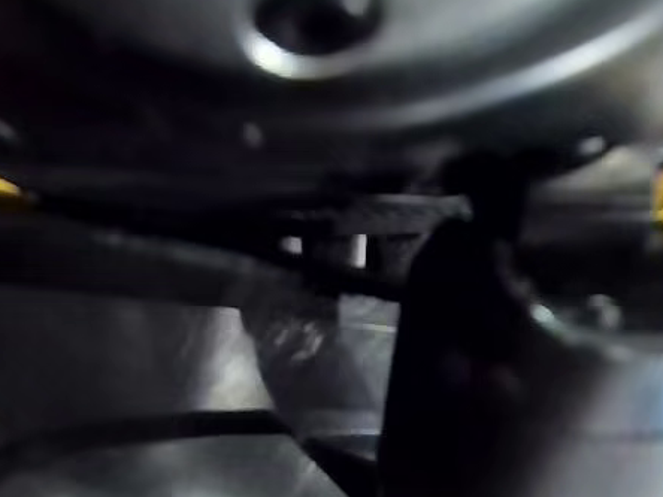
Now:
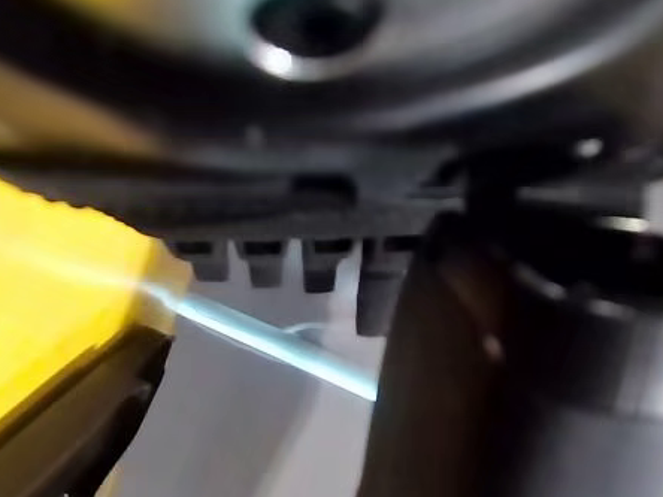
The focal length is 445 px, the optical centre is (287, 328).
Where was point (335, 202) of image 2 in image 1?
on the gripper
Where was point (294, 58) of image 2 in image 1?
moved
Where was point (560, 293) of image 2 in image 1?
on the gripper
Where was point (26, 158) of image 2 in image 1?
on the gripper
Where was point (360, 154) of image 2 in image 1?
on the gripper
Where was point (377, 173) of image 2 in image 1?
on the gripper
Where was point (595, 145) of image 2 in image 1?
on the gripper
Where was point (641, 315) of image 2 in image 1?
on the gripper
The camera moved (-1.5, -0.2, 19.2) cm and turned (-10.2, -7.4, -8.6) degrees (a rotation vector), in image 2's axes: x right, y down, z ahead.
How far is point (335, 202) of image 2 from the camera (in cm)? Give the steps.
Same point in image 1: it moves with the camera, so can't triangulate
Estimated depth: about 6.1 cm
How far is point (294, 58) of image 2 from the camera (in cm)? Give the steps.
Same point in image 1: it moved, so can't triangulate
Estimated depth: about 4.5 cm
